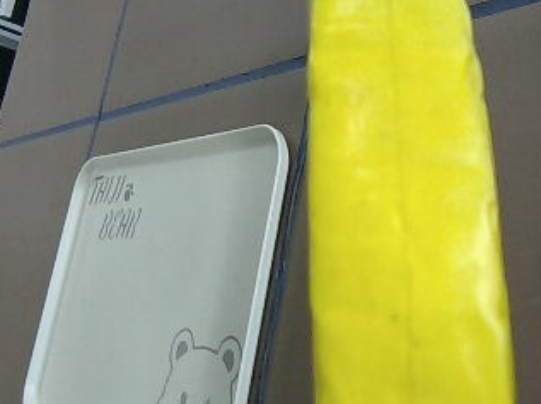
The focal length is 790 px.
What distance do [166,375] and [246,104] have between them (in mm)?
225

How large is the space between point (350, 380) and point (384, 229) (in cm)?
2.2

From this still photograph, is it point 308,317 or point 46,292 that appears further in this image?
point 46,292

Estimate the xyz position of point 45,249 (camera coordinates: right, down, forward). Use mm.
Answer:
(-254, 53, 937)

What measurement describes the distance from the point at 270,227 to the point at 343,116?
448mm

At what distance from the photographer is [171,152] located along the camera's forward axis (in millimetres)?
732

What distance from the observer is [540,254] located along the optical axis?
384mm

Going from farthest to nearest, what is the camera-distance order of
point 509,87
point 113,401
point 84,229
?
1. point 84,229
2. point 113,401
3. point 509,87

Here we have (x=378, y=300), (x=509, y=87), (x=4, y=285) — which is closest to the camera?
(x=378, y=300)

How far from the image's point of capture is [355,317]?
115 mm

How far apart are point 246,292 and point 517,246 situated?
0.788ft

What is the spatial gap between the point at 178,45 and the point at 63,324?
305 mm

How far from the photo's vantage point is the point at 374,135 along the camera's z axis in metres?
0.120

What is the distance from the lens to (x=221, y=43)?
71.8 centimetres

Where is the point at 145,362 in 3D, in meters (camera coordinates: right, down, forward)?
(-0.101, 0.131, 0.679)

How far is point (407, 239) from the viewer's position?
11.5 cm

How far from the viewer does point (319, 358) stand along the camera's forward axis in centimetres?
11.9

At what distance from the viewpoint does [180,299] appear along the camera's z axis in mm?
658

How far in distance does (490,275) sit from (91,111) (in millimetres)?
866

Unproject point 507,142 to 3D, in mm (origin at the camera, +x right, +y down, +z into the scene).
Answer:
(128, -32, 415)

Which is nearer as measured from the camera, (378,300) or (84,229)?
(378,300)

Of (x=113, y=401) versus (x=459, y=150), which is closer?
(x=459, y=150)

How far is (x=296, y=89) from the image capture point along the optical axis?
1.957 ft
